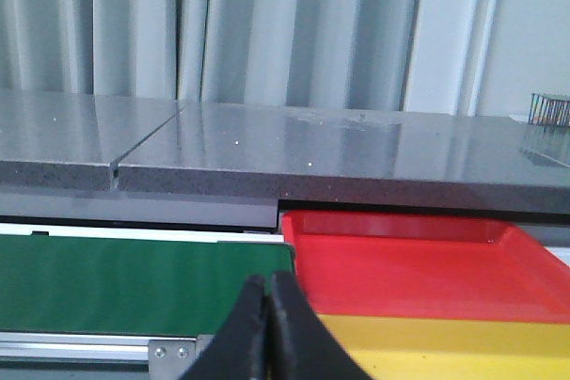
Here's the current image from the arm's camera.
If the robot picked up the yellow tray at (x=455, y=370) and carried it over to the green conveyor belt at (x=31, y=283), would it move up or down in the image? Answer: up
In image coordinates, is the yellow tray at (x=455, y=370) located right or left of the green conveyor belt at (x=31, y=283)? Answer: right
